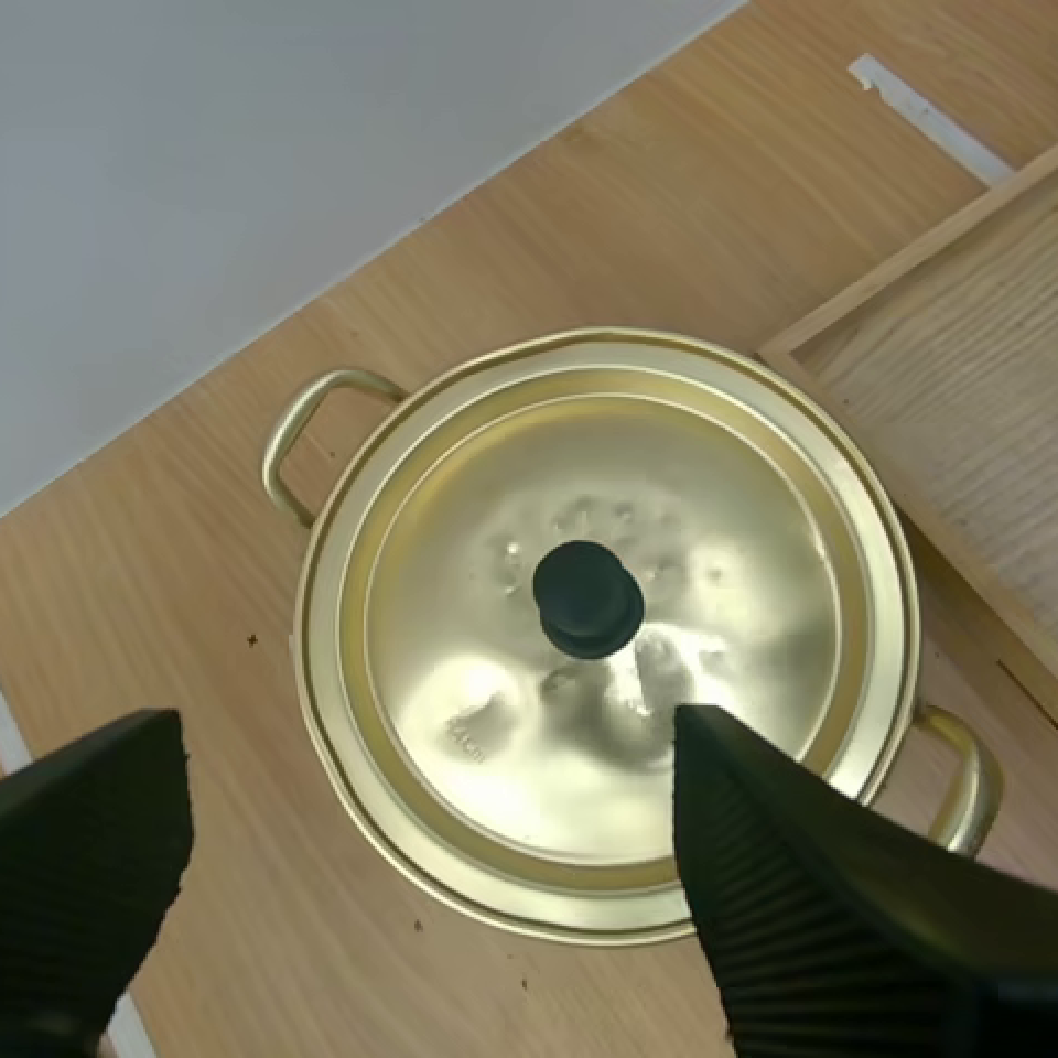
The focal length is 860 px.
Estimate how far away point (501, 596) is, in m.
0.240
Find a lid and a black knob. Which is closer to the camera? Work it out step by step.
Lid: pixel (732, 549), depth ≈ 23.4 cm
Black knob: pixel (585, 589), depth ≈ 21.0 cm
Comparison: 21.0 < 23.4
Closer: black knob
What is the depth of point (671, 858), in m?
0.216
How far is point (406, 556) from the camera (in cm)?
25.5
